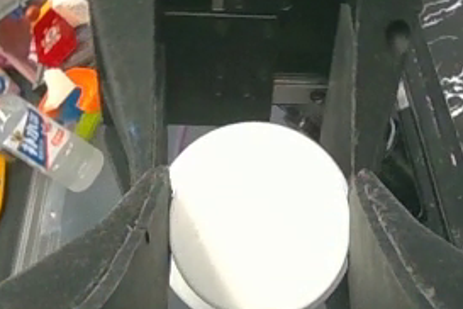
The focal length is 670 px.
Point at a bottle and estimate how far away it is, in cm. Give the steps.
Location: (11, 123)
Opposite edges: (18, 157), (43, 114)
Size in the image = sqrt((43 - 18)^2 + (157 - 114)^2) = 50 px
Actual size: about 6.1 cm
Depth = focal length * actual size / size in the image = 670 * 6.1 / 50 = 81.7 cm
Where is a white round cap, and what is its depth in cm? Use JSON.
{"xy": [260, 196], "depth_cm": 14.1}
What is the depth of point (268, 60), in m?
0.228
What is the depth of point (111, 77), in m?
0.188
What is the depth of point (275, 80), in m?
0.238
